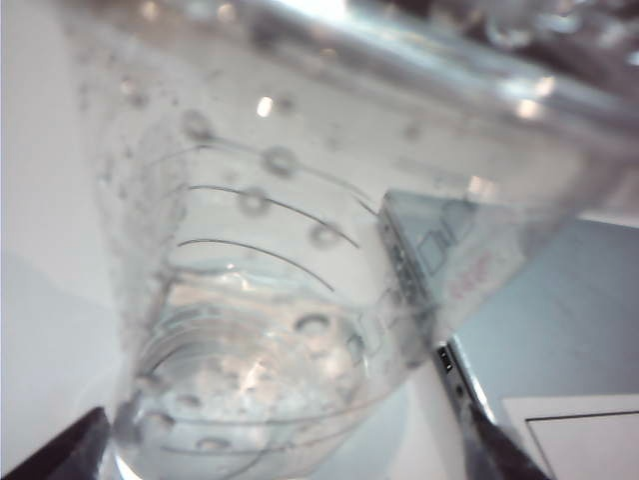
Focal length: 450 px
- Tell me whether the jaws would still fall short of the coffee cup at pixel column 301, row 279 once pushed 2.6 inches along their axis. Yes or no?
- Yes.
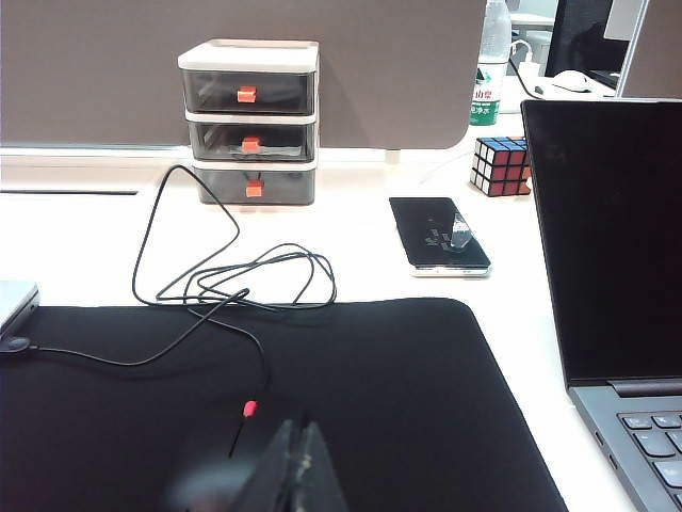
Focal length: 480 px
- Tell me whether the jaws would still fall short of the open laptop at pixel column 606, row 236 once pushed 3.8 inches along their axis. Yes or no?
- Yes.
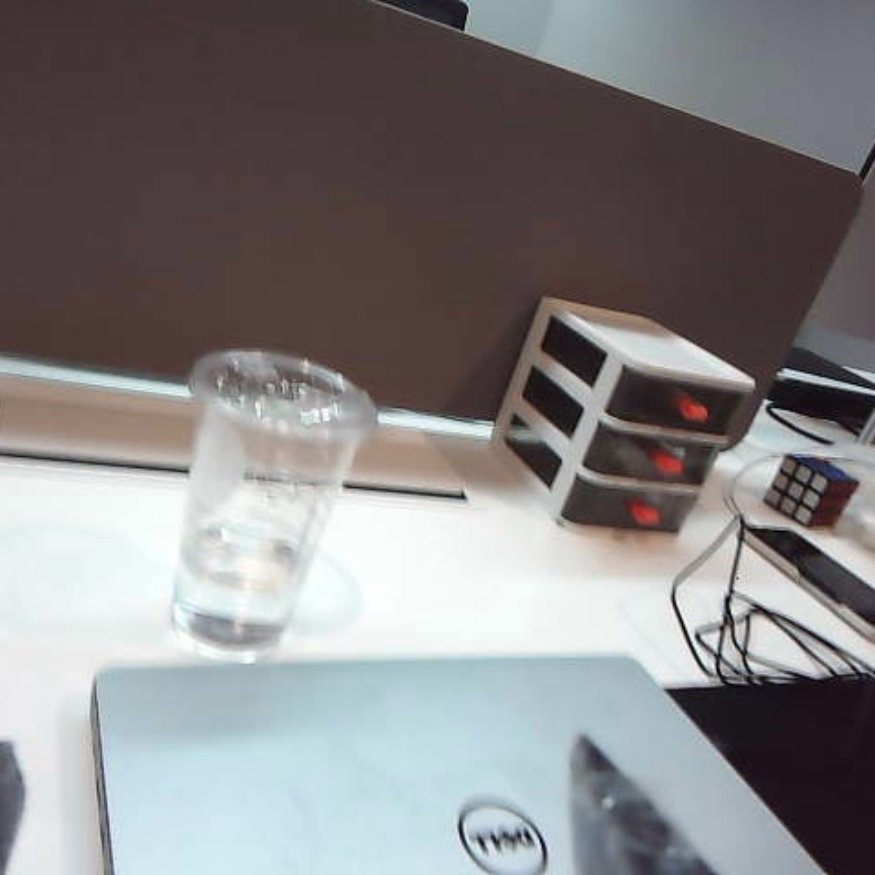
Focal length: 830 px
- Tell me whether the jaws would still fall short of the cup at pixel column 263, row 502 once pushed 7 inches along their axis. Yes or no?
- Yes.
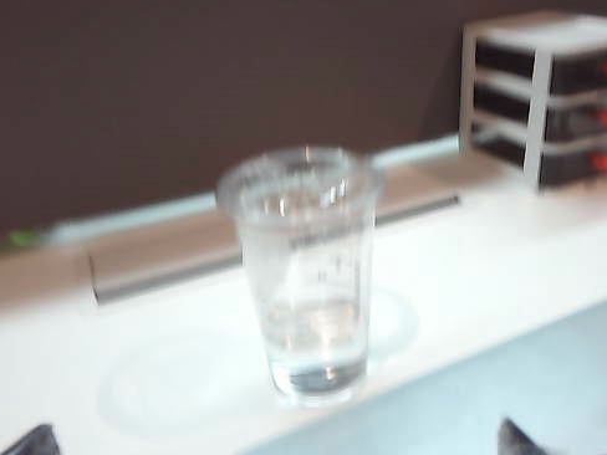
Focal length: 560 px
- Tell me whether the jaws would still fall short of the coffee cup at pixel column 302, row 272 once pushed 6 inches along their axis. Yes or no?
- Yes.
